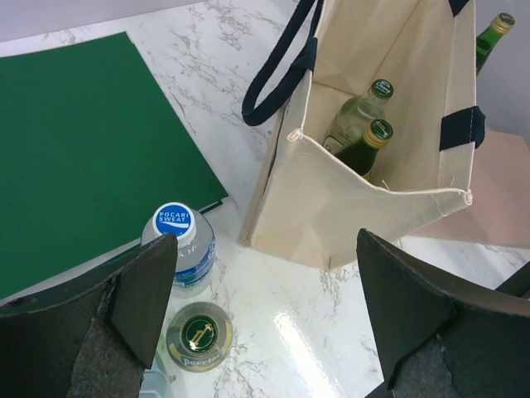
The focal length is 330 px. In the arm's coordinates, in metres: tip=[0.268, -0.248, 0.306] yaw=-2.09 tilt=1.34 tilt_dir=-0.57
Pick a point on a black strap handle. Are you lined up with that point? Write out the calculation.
Black strap handle: at (254, 115)
Where the gripper would land, going straight down: (225, 317)
Error right in the image ≈ 0.007 m
Error up in the image ≈ 0.159 m
Image right, in the arm's axes = (cos(yaw), sin(yaw)) = (cos(-2.09), sin(-2.09)) = (-0.496, -0.868)
Image up, in the arm's axes = (-sin(yaw), cos(yaw)) = (0.868, -0.496)
Move = error right * image right + error up * image up = 0.007 * (-0.496, -0.868) + 0.159 * (0.868, -0.496) = (0.135, -0.085) m
Goal = tip + move = (0.268, -0.248) + (0.135, -0.085) = (0.403, -0.333) m
Distance to move = sqrt(0.135^2 + (-0.085)^2) = 0.160 m
Lined up (within 0.02 m)? 0.160 >= 0.02, so no
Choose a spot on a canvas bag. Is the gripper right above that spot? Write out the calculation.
Canvas bag: at (310, 207)
Where the gripper would land, going straight down: (225, 317)
Error right in the image ≈ 0.062 m
Error up in the image ≈ 0.076 m
Image right, in the arm's axes = (cos(yaw), sin(yaw)) = (cos(-2.09), sin(-2.09)) = (-0.496, -0.868)
Image up, in the arm's axes = (-sin(yaw), cos(yaw)) = (0.868, -0.496)
Move = error right * image right + error up * image up = 0.062 * (-0.496, -0.868) + 0.076 * (0.868, -0.496) = (0.035, -0.092) m
Goal = tip + move = (0.268, -0.248) + (0.035, -0.092) = (0.303, -0.340) m
Distance to move = sqrt(0.035^2 + (-0.092)^2) = 0.098 m
Lined up (within 0.02 m)? 0.098 >= 0.02, so no
